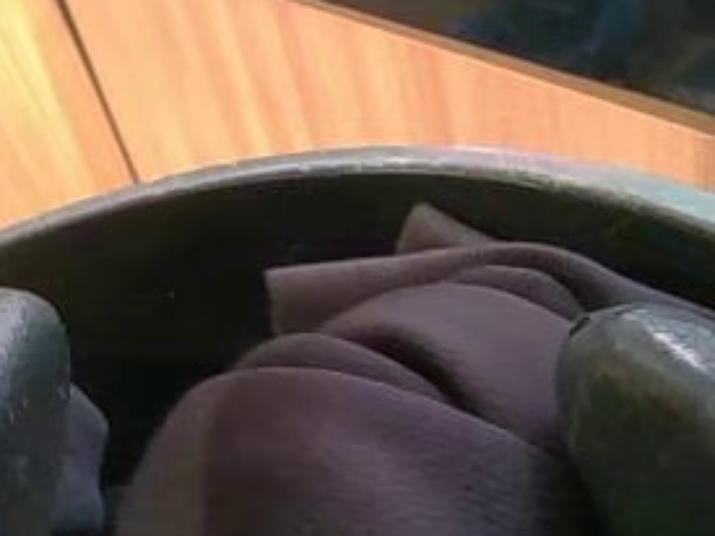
The distance from the camera to the bunched purple cloth located at (401, 526) is 3.8 in.
The scene depth at the round black basket located at (243, 199) is 8.7 in.
From the viewpoint of this photo, point (464, 388) is 4.8 in away.
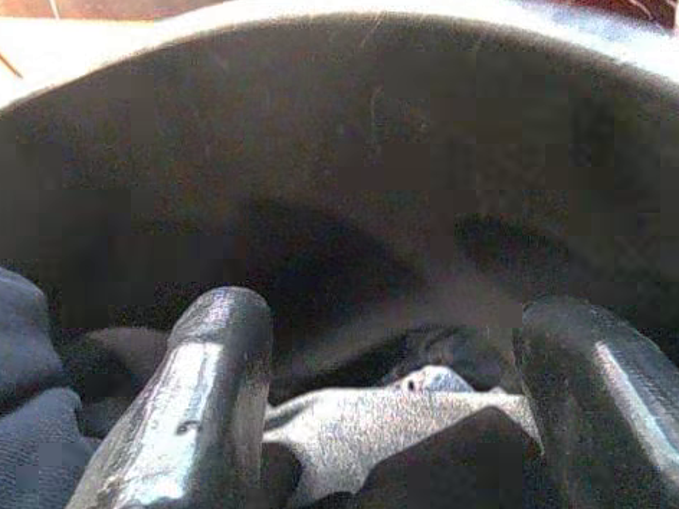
The distance from the camera to point (189, 321) is 3.1 in.
The scene depth at point (643, 433) is 2.4 in.
From the viewpoint of this photo, point (294, 25) is 5.3 in away.
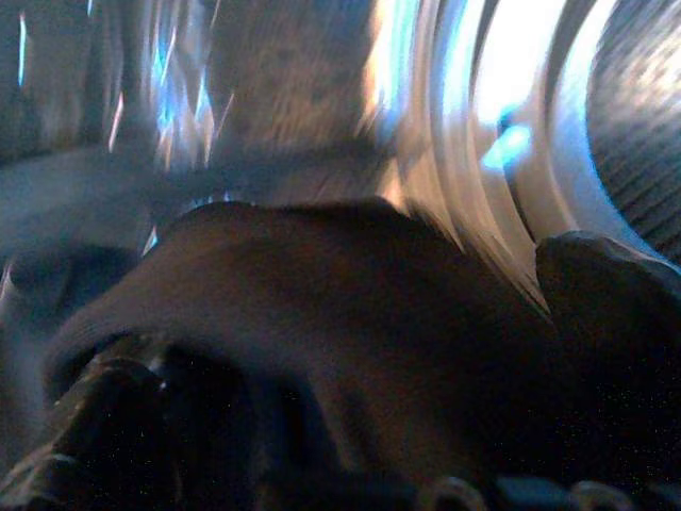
The distance from the camera to the dark garment located at (320, 318) is 2.9 in.
The scene depth at point (146, 345) is 2.5 in.
From the viewpoint of this photo, point (52, 351) is 2.7 in away.
